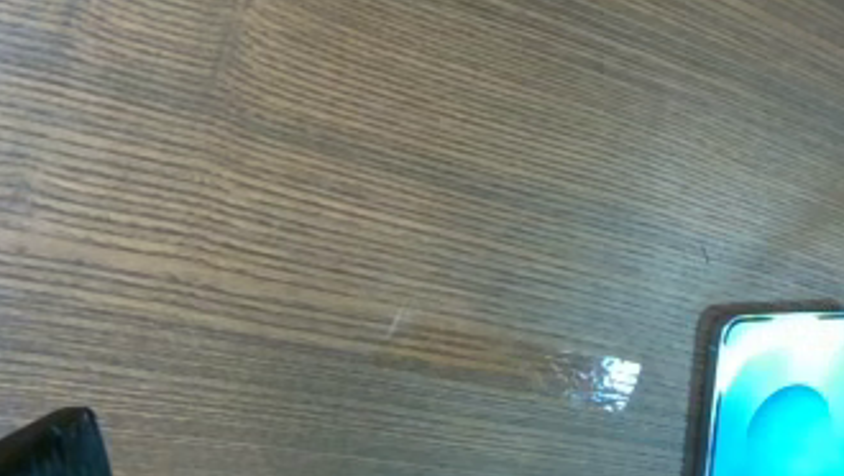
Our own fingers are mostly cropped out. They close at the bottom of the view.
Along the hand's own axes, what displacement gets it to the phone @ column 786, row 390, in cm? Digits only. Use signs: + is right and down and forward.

(9.5, 13.2, 16.1)

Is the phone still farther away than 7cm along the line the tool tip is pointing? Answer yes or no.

yes

